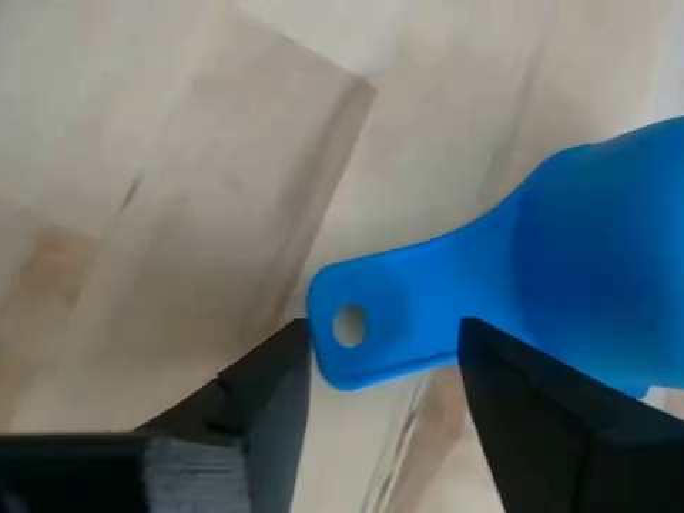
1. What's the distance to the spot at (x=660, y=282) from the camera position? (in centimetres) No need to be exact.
I'd estimate 10 centimetres.
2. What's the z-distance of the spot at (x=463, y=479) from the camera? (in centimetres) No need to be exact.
I'd say 12 centimetres.
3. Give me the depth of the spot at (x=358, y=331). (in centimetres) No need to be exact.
Close to 11 centimetres.
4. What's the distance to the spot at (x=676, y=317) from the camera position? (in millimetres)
I'd say 98 millimetres.
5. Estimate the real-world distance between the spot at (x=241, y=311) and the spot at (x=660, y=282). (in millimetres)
It's about 95 millimetres.
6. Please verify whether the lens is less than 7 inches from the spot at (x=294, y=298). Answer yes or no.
Yes.
